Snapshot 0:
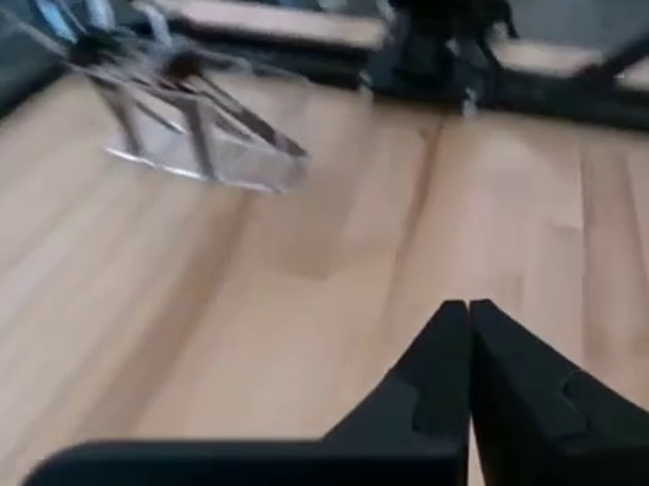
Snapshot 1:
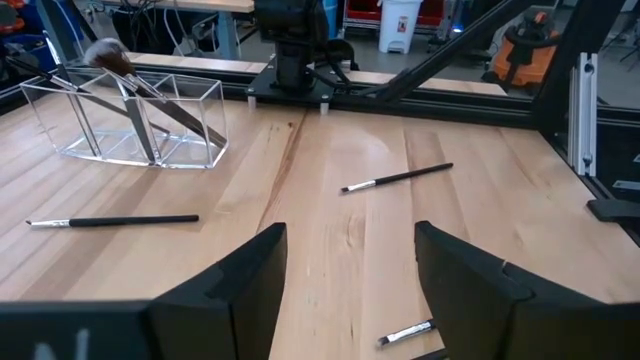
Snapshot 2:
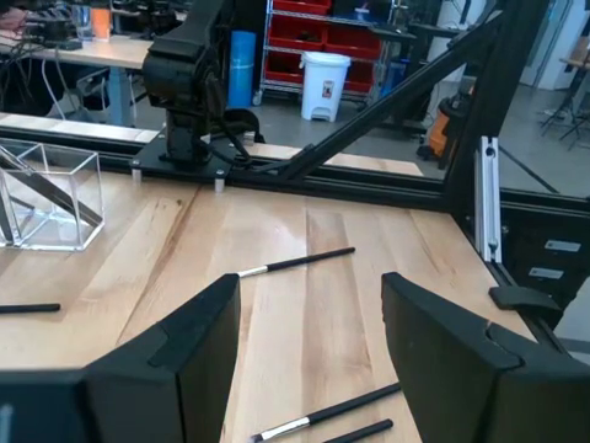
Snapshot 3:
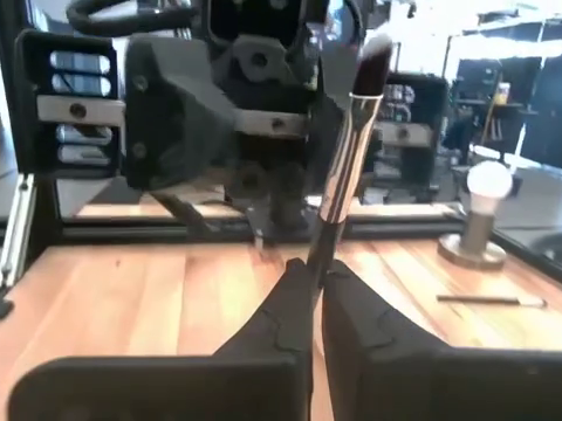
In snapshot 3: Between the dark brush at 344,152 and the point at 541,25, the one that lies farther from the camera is the point at 541,25.
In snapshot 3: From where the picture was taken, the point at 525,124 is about 4319mm away.
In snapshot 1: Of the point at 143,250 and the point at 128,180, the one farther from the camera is the point at 128,180.
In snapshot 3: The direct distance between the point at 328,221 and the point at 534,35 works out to 5375mm.
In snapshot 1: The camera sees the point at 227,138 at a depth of 396mm.
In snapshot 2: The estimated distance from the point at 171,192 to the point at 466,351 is 462mm.
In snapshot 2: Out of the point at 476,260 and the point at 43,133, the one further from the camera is the point at 43,133.
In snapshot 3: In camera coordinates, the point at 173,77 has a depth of 128mm.
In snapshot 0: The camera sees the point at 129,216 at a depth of 469mm.
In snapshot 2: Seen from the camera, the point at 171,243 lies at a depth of 396mm.
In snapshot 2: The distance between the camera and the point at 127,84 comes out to 1989mm.
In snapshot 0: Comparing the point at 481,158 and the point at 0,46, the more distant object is the point at 0,46.
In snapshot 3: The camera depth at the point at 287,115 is 162mm.
